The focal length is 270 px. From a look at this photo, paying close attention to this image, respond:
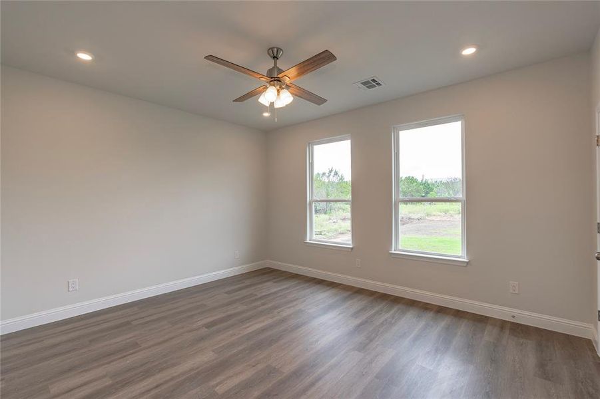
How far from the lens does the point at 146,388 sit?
1954 mm

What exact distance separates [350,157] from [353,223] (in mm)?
1051

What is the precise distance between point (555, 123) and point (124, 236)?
17.1ft

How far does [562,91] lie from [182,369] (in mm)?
4385

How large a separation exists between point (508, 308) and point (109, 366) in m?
3.93

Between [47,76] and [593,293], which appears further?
[47,76]

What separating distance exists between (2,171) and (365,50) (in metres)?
3.88

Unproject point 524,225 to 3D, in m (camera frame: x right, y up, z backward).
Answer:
(2.42, -0.28, -2.92)

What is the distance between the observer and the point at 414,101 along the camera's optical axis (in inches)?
145

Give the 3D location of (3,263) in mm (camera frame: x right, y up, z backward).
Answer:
(-3045, -654, -2781)

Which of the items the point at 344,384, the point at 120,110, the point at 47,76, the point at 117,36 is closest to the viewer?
the point at 344,384

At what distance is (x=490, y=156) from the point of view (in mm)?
3117

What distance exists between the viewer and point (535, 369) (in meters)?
2.14

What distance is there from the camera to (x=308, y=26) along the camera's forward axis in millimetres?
2229

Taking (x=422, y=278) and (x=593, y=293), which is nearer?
(x=593, y=293)

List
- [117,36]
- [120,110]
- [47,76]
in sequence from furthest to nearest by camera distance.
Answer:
[120,110]
[47,76]
[117,36]

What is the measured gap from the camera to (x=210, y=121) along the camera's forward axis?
463 cm

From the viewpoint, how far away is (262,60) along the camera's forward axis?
9.07 ft

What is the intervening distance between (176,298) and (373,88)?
153 inches

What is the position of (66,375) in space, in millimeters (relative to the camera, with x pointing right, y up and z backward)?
(-1823, -1378, -2117)

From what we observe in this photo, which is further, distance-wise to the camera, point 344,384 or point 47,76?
point 47,76

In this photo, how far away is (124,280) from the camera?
363 centimetres

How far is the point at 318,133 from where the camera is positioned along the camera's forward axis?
476cm
